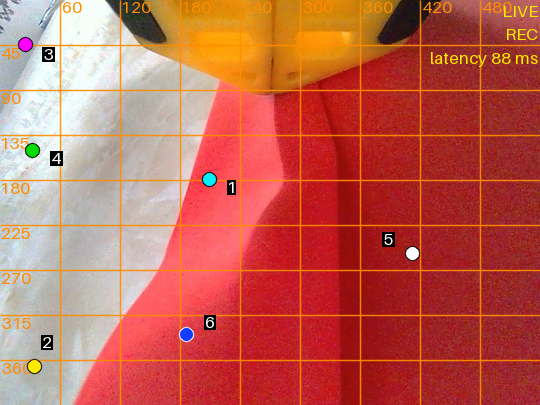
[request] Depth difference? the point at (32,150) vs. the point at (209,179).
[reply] It's 156 millimetres farther away.
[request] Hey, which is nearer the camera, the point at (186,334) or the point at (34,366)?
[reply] The point at (186,334).
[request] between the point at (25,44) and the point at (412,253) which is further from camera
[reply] The point at (25,44) is further away.
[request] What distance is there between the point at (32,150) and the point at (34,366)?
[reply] Somewhere around 191 millimetres.
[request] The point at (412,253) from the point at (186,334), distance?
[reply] Best guess: 52 millimetres.
